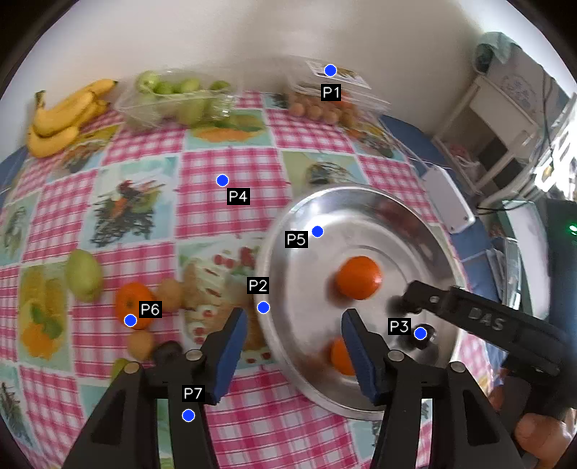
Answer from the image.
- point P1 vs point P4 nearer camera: Point P4
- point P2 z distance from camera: 15.3cm
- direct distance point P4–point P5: 12.1cm
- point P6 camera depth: 12.9cm
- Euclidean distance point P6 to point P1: 43.9cm
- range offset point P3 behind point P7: 14.6cm
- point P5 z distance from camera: 22.8cm
